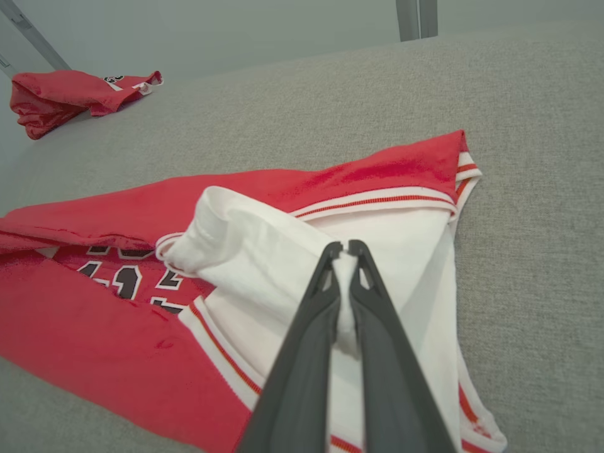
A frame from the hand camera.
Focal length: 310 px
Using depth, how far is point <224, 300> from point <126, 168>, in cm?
24.2
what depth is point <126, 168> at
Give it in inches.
13.4
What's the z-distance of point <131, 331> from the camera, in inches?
7.9
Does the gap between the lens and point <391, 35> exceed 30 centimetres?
yes
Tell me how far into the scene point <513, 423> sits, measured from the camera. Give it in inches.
4.5
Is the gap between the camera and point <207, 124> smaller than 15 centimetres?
no
